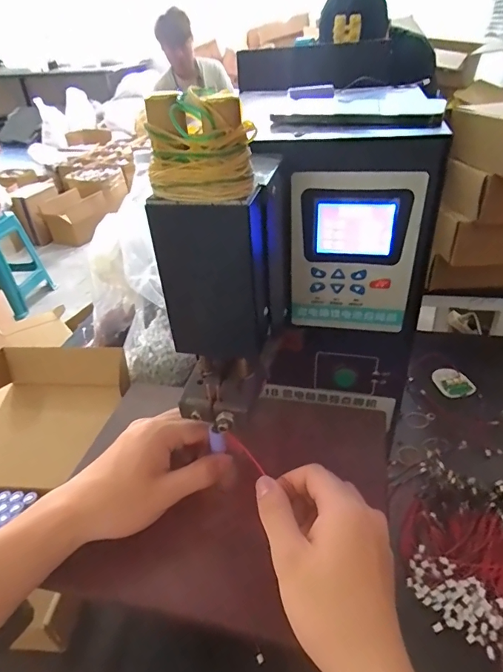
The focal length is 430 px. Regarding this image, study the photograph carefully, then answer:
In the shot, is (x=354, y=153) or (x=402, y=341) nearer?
(x=354, y=153)

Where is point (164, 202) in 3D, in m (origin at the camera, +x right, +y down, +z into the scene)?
(-0.053, -0.082, 0.262)

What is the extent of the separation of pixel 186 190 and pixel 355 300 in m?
0.211

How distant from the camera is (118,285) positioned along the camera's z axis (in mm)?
618

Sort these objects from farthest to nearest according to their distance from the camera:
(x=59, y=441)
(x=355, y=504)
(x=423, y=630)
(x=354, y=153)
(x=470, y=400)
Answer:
(x=470, y=400) > (x=59, y=441) > (x=423, y=630) > (x=354, y=153) > (x=355, y=504)

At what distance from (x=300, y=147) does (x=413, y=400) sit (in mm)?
412

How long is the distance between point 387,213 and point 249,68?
1.497ft

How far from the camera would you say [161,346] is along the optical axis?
1.674ft

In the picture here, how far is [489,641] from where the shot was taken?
36.3 cm

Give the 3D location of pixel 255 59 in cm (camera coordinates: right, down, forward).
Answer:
(0.7, -42.8, 66.1)

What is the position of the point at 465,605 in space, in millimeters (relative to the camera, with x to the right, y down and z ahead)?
(191, 240, 379)

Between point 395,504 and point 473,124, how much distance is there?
564 mm

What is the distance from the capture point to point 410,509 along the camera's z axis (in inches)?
18.63

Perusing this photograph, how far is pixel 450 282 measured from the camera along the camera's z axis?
736 mm

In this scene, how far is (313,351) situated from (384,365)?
0.242ft

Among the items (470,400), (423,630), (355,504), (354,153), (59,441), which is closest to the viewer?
(355,504)

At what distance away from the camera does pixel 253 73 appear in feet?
2.198

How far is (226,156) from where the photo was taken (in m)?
0.243

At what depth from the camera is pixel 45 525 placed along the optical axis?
291 millimetres

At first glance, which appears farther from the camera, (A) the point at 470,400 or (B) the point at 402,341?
(A) the point at 470,400

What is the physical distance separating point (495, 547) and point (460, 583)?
61mm

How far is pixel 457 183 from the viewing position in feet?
2.174

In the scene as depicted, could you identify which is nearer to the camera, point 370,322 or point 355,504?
point 355,504
